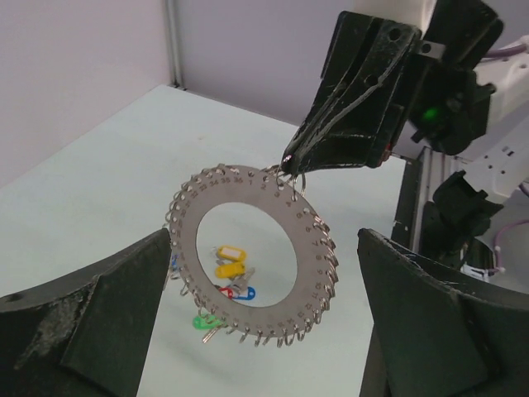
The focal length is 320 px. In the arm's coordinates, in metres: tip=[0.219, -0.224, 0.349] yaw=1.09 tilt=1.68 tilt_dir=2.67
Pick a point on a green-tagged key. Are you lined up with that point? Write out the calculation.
Green-tagged key: at (199, 322)
Where the gripper would land if it went straight down: below the picture
Offset right in the picture ≈ -0.072 m
Offset up in the picture ≈ 0.112 m
Picture right, in the arm's axes = (cos(yaw), sin(yaw)) = (cos(1.09), sin(1.09)) = (0.462, 0.887)
Picture up, in the arm's axes = (-sin(yaw), cos(yaw)) = (-0.887, 0.462)
Move = offset right × picture right + offset up × picture up = -0.072 × (0.462, 0.887) + 0.112 × (-0.887, 0.462) = (-0.133, -0.012) m
Goal = tip + move = (0.219, -0.224) + (-0.133, -0.012) = (0.086, -0.236) m
Distance to move = √((-0.133)² + (-0.012)²) = 0.134 m
Lined up (within 0.02 m)? 0.134 ≥ 0.02, so no
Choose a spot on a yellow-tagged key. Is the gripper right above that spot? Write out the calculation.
Yellow-tagged key: at (234, 269)
Where the gripper would land if it went straight down: below the picture
Offset right in the picture ≈ -0.029 m
Offset up in the picture ≈ 0.201 m
Picture right, in the arm's axes = (cos(yaw), sin(yaw)) = (cos(1.09), sin(1.09)) = (0.462, 0.887)
Picture up, in the arm's axes = (-sin(yaw), cos(yaw)) = (-0.887, 0.462)
Move = offset right × picture right + offset up × picture up = -0.029 × (0.462, 0.887) + 0.201 × (-0.887, 0.462) = (-0.192, 0.067) m
Goal = tip + move = (0.219, -0.224) + (-0.192, 0.067) = (0.027, -0.157) m
Distance to move = √((-0.192)² + 0.067²) = 0.203 m
Lined up (within 0.02 m)? 0.203 ≥ 0.02, so no
